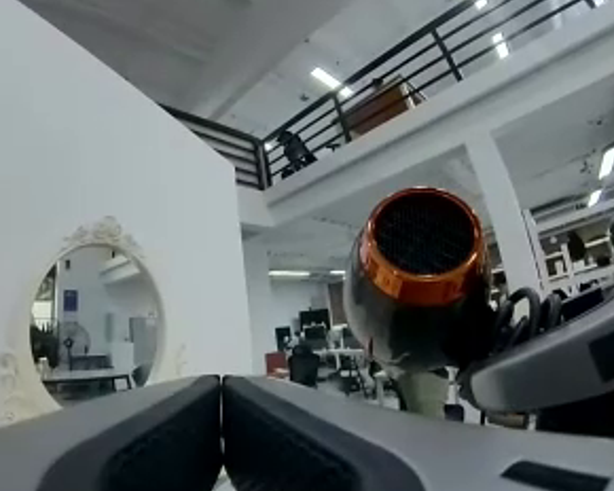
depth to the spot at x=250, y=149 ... 4.10 m
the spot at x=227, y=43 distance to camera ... 4.46 m
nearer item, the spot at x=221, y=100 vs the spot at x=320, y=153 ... the spot at x=320, y=153
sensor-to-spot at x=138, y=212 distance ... 1.07 m
